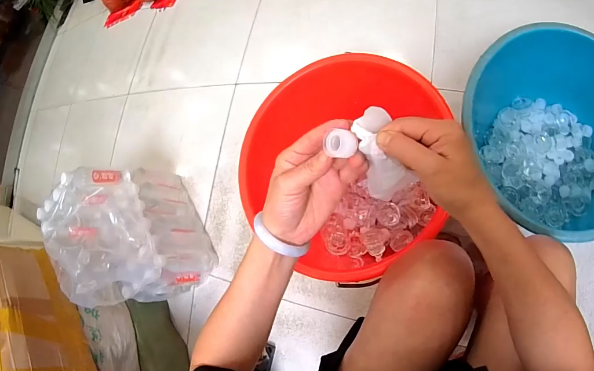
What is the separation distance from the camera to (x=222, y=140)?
1.054m

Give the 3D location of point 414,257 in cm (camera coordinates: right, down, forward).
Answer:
(13.2, 8.0, 37.7)

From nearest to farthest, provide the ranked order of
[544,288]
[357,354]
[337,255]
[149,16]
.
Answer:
[544,288], [357,354], [337,255], [149,16]

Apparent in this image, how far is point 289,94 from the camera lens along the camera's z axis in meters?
0.580

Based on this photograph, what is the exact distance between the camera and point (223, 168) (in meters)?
1.025

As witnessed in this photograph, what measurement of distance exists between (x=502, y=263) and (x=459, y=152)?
0.339 ft

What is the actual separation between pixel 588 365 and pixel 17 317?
948 millimetres

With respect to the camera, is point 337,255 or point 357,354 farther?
point 337,255

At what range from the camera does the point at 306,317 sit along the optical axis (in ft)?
2.765

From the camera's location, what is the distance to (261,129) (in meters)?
0.595

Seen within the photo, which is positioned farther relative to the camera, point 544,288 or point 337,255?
point 337,255

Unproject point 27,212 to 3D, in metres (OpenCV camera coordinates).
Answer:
(-1.544, 0.107, 1.600)

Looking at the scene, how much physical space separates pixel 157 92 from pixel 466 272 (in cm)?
120.8

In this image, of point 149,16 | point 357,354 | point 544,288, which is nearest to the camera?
point 544,288

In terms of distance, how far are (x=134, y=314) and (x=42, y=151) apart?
129.9 cm

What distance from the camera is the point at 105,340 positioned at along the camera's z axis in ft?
2.531

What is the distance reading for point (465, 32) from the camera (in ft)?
2.609

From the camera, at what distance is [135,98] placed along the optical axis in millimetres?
1263

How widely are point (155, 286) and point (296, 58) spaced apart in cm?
74.4

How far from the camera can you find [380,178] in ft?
1.034

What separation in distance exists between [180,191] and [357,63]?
0.712 m

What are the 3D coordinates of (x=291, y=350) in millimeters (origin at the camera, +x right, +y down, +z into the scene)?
(-15, 423, 847)
